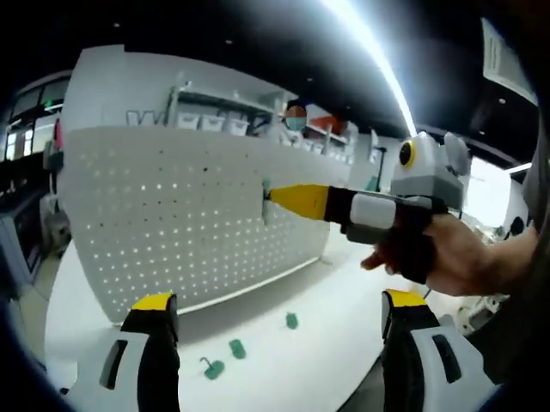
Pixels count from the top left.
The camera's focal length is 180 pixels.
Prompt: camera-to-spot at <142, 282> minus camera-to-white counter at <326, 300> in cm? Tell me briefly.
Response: Looks like -20.0 cm.

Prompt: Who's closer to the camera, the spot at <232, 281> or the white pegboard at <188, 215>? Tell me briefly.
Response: Closer: the white pegboard at <188, 215>

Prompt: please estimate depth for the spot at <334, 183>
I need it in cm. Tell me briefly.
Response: Roughly 58.3 cm from the viewpoint.

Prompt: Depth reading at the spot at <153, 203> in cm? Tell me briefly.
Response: Close to 23.3 cm.

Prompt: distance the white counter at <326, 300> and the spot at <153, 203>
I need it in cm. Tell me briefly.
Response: roughly 46.7 cm

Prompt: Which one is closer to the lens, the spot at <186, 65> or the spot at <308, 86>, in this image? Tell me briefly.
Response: Closer: the spot at <186, 65>

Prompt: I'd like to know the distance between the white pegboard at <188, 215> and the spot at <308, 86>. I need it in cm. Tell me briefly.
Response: 370.7 cm

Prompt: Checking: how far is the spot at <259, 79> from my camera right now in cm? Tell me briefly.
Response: 275.2 cm.

